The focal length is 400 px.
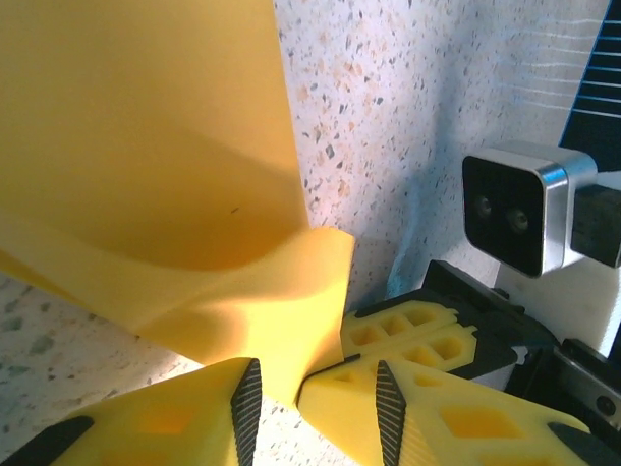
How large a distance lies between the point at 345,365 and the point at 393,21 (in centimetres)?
11.3

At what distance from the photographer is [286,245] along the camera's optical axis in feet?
0.375

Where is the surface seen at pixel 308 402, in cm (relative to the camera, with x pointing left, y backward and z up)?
(0.1, -13.5, -5.8)

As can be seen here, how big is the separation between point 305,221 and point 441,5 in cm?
9.4

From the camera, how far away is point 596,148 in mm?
526

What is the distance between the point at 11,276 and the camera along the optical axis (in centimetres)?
6.2

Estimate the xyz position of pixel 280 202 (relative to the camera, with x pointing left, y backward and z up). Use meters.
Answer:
(0.008, -0.105, 0.008)

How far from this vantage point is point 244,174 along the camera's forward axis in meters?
0.092

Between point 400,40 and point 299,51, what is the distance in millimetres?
49

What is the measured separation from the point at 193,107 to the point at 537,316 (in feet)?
0.516

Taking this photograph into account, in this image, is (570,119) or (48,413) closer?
(48,413)

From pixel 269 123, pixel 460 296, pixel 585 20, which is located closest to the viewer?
pixel 269 123

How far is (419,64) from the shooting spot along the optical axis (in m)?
0.143

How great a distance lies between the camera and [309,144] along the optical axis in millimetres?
109

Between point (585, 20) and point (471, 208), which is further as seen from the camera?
point (585, 20)

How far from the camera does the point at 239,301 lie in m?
0.103

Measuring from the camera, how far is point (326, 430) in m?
0.134

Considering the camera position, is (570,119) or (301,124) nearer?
(301,124)

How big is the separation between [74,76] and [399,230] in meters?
0.144

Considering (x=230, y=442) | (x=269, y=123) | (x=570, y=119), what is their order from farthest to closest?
1. (x=570, y=119)
2. (x=269, y=123)
3. (x=230, y=442)

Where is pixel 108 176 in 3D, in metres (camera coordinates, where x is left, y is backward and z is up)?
(0.035, -0.068, 0.010)

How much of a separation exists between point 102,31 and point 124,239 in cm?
3.6

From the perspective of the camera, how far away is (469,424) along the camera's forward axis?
71 millimetres
